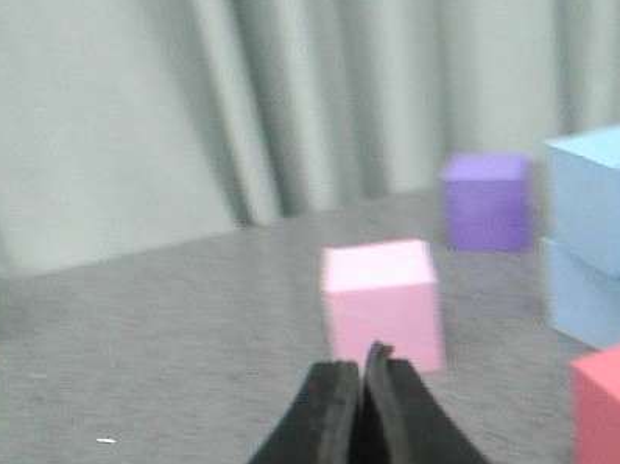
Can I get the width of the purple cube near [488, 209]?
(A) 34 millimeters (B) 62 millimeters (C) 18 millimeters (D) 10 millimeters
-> (B) 62 millimeters
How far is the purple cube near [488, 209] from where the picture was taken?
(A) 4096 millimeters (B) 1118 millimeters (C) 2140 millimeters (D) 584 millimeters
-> (D) 584 millimeters
